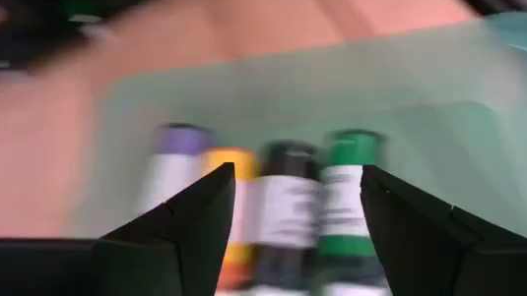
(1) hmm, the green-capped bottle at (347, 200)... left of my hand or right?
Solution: Right, no doubt.
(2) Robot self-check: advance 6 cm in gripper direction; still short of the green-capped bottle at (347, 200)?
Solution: No.
